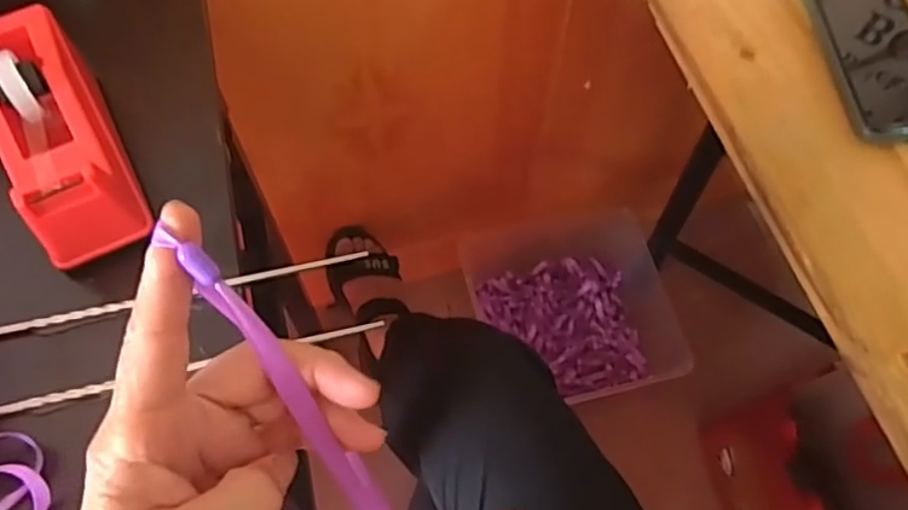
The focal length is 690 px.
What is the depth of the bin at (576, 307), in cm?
115.1
